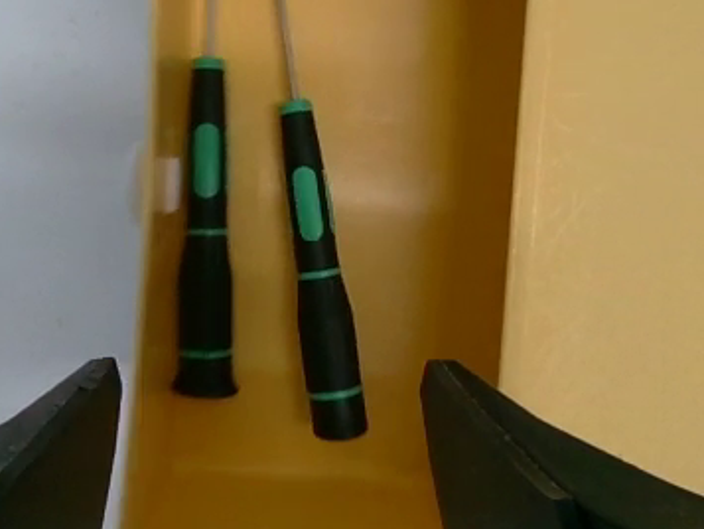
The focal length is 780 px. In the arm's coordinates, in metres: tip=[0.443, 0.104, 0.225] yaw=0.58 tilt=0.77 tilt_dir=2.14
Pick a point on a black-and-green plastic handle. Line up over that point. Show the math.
Black-and-green plastic handle: at (324, 316)
Where the gripper would land: (267, 314)
Error right in the image ≈ 0.017 m
Error up in the image ≈ 0.000 m
Image right, in the arm's axes = (cos(yaw), sin(yaw)) = (cos(0.58), sin(0.58)) = (0.836, 0.548)
Image up, in the arm's axes = (-sin(yaw), cos(yaw)) = (-0.548, 0.836)
Move = error right * image right + error up * image up = 0.017 * (0.836, 0.548) + 0.000 * (-0.548, 0.836) = (0.014, 0.009) m
Goal = tip + move = (0.443, 0.104) + (0.014, 0.009) = (0.457, 0.113) m
Length of the move = sqrt(0.014^2 + 0.009^2) = 0.017 m
Lined up before the move (within 0.02 m)? 0.017 < 0.02, so yes
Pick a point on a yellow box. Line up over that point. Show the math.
Yellow box: at (622, 204)
Where the gripper would land: (267, 314)
Error right in the image ≈ 0.078 m
Error up in the image ≈ 0.031 m
Image right, in the arm's axes = (cos(yaw), sin(yaw)) = (cos(0.58), sin(0.58)) = (0.836, 0.548)
Image up, in the arm's axes = (-sin(yaw), cos(yaw)) = (-0.548, 0.836)
Move = error right * image right + error up * image up = 0.078 * (0.836, 0.548) + 0.031 * (-0.548, 0.836) = (0.048, 0.069) m
Goal = tip + move = (0.443, 0.104) + (0.048, 0.069) = (0.491, 0.173) m
Length of the move = sqrt(0.048^2 + 0.069^2) = 0.084 m
Lined up before the move (within 0.02 m)? 0.084 >= 0.02, so no
